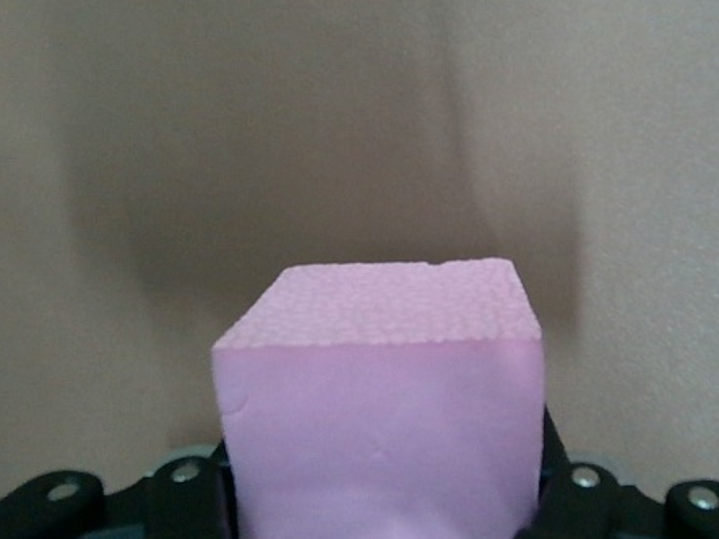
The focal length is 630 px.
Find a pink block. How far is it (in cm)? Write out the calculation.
Position in the image: (380, 387)
Endpoints: (225, 429), (541, 417)
Span in pixels = √((541 - 225)² + (429 - 417)²) = 316 px
True span ≈ 5.7 cm
Distance = focal length × true span / span in pixels = 630 × 5.7 / 316 = 11.4 cm
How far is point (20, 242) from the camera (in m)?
0.19
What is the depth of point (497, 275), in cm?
15.3
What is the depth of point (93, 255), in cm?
19.1
